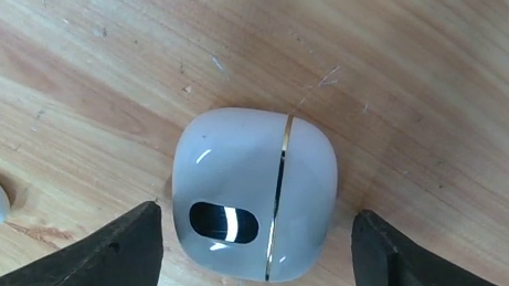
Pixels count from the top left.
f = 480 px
Prompt: How far away does the white charging case at (254, 170) sit from the point where this was shot? A rough figure will do. Reply in plain English.
Response: That's 12 cm.

